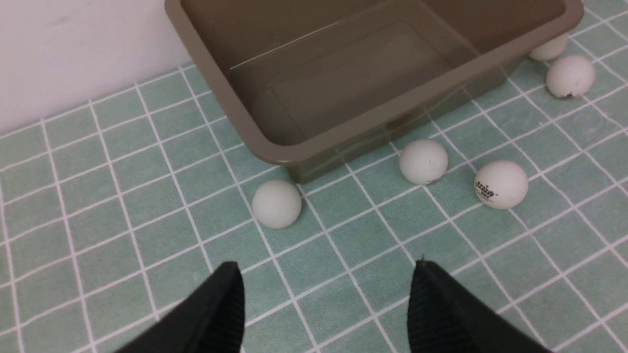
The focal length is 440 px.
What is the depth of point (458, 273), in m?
0.341
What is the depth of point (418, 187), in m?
0.383
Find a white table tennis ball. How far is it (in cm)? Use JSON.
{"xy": [500, 187], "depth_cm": 34.1}
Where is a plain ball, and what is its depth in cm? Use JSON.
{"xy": [552, 50], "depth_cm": 42.8}
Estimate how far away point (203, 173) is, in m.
0.399
